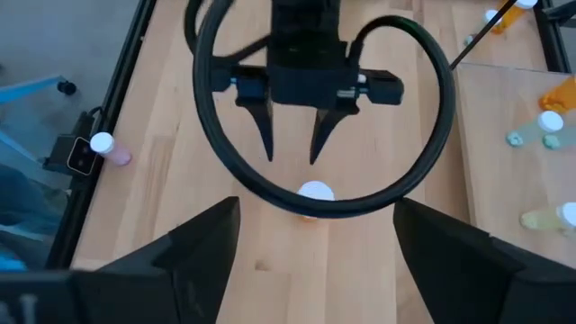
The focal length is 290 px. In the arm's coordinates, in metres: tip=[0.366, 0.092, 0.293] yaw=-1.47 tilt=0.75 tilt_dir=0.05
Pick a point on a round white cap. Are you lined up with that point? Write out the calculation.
Round white cap: at (551, 122)
Where the gripper would land if it went straight down: (315, 206)
Gap right in the picture ≈ 0.323 m
Gap up in the picture ≈ 0.147 m
Picture right, in the arm's axes = (cos(yaw), sin(yaw)) = (cos(-1.47), sin(-1.47)) = (0.101, -0.995)
Picture up, in the arm's axes = (-sin(yaw), cos(yaw)) = (0.995, 0.101)
Move = gap right × picture right + gap up × picture up = 0.323 × (0.101, -0.995) + 0.147 × (0.995, 0.101) = (0.179, -0.307) m
New position = tip + move = (0.366, 0.092) + (0.179, -0.307) = (0.545, -0.215) m
Distance to move = √(0.179² + (-0.307)²) = 0.355 m
Lined up (within 0.02 m)? 0.355 ≥ 0.02, so no
